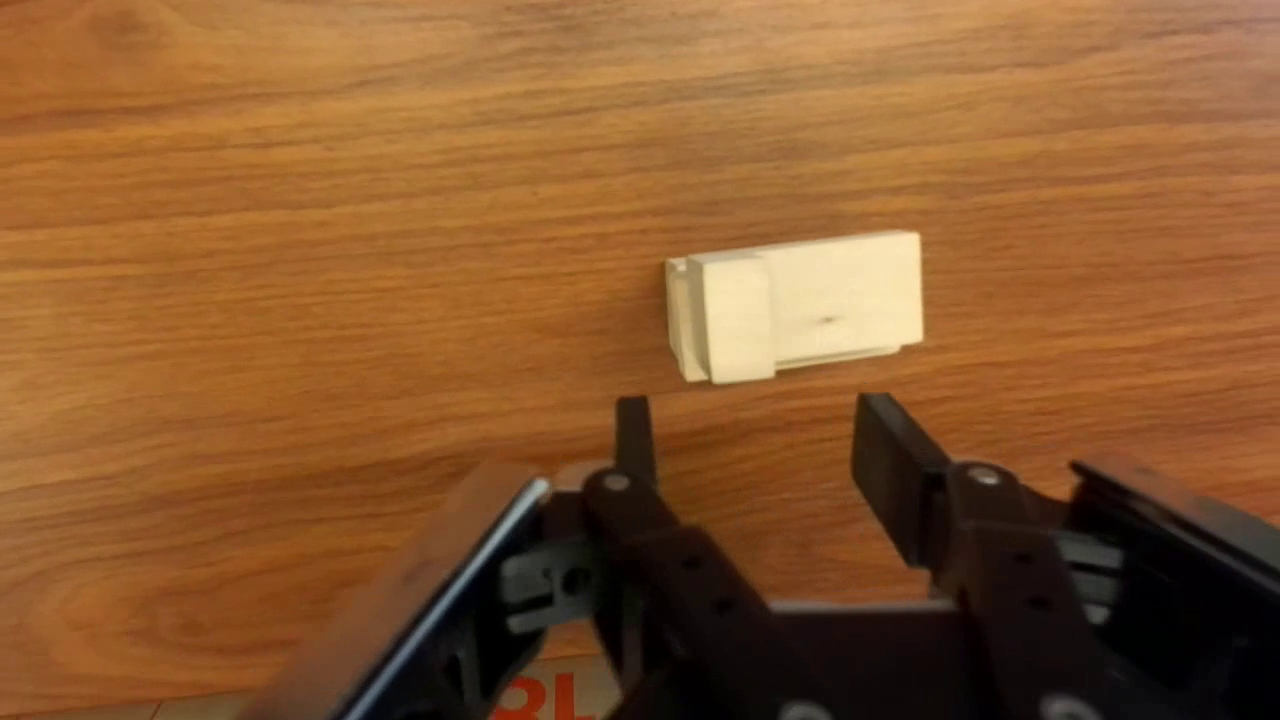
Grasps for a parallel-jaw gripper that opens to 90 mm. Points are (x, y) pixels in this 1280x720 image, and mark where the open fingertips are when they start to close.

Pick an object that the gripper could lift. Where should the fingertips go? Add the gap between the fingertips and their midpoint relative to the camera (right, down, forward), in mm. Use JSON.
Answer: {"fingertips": [[764, 205], [790, 381]], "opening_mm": 58, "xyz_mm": [44, -22, 236]}

